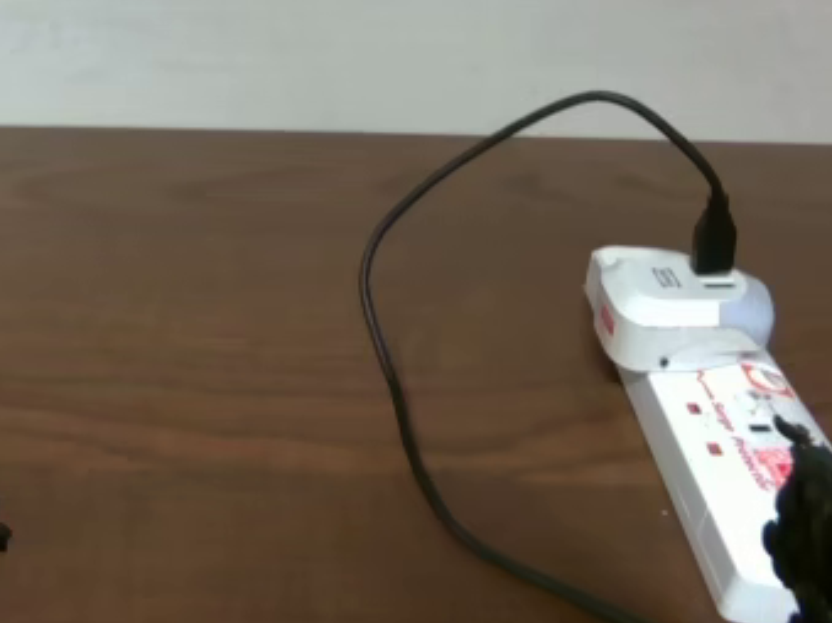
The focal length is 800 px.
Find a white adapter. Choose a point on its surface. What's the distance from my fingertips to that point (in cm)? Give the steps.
Where the fingertips would meet: at (354, 544), depth: about 9.5 cm
White adapter: at (683, 324), depth: about 32.9 cm
Forward = object depth - fingertip depth = 32.9 - 9.5 = 23.4 cm
Right of the fingertips: about 13.6 cm
Down from the fingertips: about -0.4 cm
Total distance = sqrt(forward^2 + right^2 + down^2) = sqrt(23.4^2 + 13.6^2 + (-0.4)^2) = 27.1 cm
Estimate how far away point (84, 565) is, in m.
0.281
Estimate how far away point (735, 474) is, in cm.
28.9
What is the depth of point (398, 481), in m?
0.315
